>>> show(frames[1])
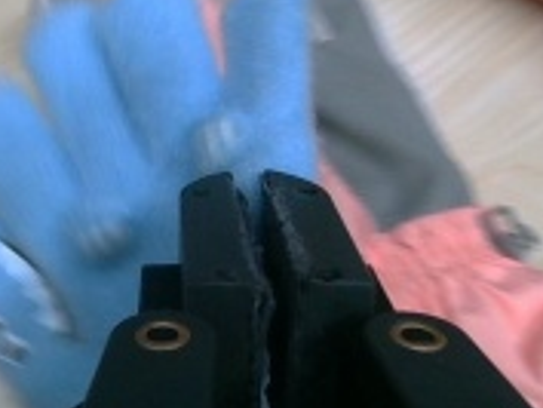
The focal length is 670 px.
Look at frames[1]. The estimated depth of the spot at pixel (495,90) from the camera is 26 cm.
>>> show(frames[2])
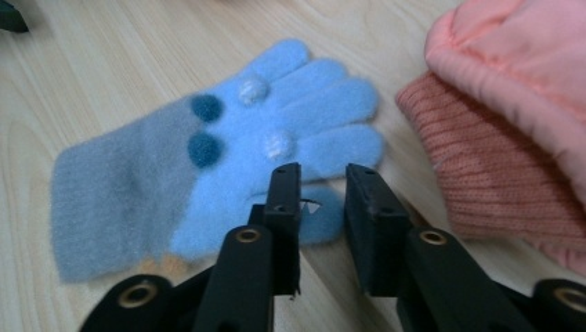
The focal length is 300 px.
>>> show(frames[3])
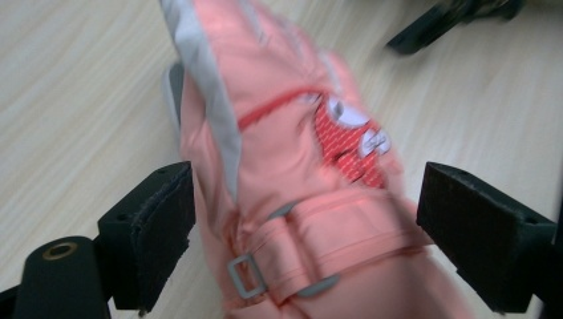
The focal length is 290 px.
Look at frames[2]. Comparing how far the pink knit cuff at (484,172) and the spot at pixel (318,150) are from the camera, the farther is the spot at pixel (318,150).
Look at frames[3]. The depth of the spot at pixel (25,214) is 18 cm.
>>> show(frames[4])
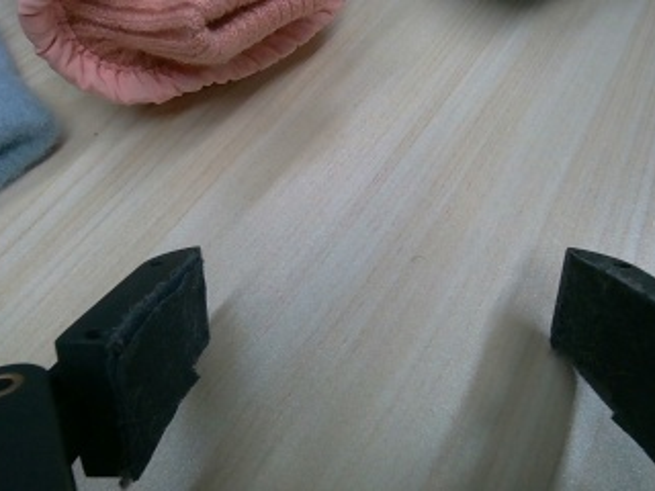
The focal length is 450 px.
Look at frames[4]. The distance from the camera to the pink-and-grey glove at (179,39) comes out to 10 cm.
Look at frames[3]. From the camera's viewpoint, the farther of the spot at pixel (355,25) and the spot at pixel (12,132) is the spot at pixel (355,25).
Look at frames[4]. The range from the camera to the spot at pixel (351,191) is 12 cm.
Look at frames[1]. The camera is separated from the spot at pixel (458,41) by 26 cm.
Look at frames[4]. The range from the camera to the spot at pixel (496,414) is 10 cm.
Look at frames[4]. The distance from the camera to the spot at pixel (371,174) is 13 cm.
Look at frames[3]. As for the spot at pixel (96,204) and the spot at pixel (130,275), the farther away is the spot at pixel (96,204).
